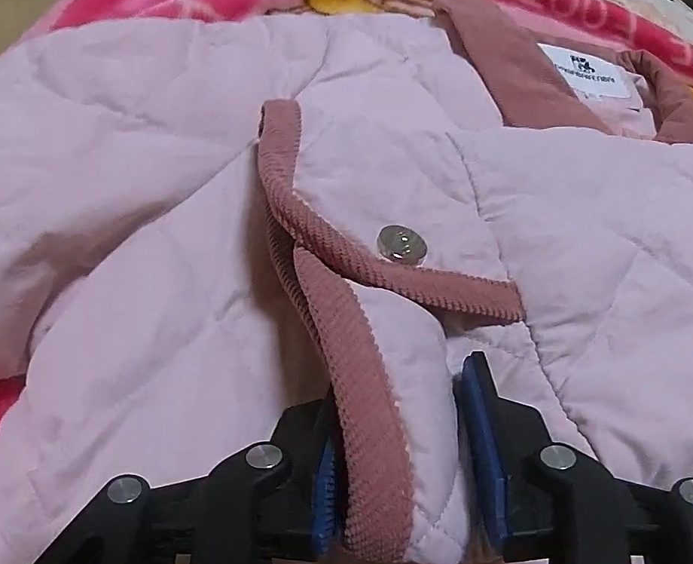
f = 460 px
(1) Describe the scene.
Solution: A pale pink quilted jacket with darker corduroy trim lies on a bright pink patterned fabric. A black gripper with blue pads reaches in from the bottom, with a trimmed fold of the jacket between its jaws. A round metallic button and a white label at the collar are also visible.
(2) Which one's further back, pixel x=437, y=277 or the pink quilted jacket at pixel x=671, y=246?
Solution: The pink quilted jacket at pixel x=671, y=246 is further.
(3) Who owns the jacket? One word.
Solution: Unknown
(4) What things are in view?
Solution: Quilted jacket, button, label, patterned pink fabric, gripper jaws
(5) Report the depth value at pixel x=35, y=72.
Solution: It's roughly 16.2 cm from the lens.
